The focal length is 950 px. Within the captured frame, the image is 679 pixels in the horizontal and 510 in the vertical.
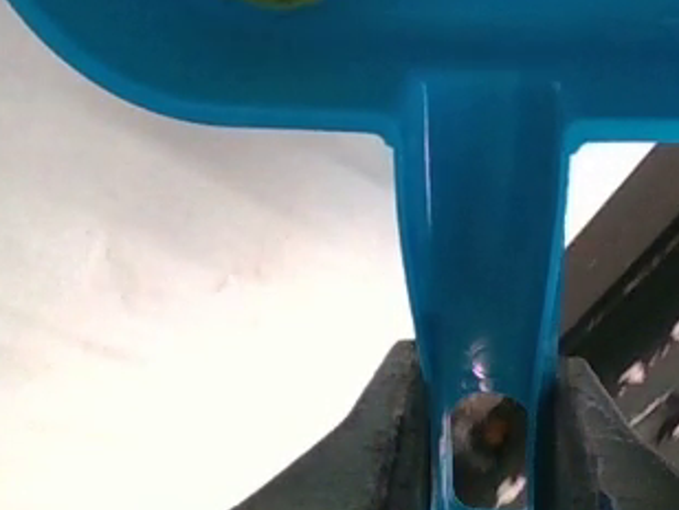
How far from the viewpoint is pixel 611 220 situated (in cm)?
16.5

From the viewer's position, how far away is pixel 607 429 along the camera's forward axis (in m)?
0.102

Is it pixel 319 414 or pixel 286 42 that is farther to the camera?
pixel 319 414

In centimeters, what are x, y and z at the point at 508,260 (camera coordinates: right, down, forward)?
(2.1, 0.1, 11.6)

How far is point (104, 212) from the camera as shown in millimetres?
184

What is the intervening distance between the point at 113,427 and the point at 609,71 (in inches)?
6.19

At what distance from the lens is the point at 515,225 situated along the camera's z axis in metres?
0.114

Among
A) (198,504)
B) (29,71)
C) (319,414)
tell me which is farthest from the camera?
(198,504)

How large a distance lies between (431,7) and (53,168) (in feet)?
0.281

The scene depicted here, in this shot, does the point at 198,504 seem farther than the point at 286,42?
Yes

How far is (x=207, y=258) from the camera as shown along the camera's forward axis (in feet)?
0.615

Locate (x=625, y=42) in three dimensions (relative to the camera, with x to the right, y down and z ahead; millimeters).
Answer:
(36, -27, 115)

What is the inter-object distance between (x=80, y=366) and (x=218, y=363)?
3.1 centimetres

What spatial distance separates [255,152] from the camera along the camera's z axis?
168 mm

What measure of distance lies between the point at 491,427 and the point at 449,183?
3.3 centimetres

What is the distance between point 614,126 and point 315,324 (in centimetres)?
10.2

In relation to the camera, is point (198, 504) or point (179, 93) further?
point (198, 504)

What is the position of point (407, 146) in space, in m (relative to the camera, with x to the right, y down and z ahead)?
(0.008, -0.013, 0.113)

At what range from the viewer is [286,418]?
0.215m

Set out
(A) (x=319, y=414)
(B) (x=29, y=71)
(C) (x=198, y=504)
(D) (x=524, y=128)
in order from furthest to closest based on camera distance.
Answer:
(C) (x=198, y=504)
(A) (x=319, y=414)
(B) (x=29, y=71)
(D) (x=524, y=128)

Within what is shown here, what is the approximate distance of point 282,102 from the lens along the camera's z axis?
112mm

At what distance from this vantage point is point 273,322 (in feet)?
0.642

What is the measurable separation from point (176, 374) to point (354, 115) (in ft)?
0.380
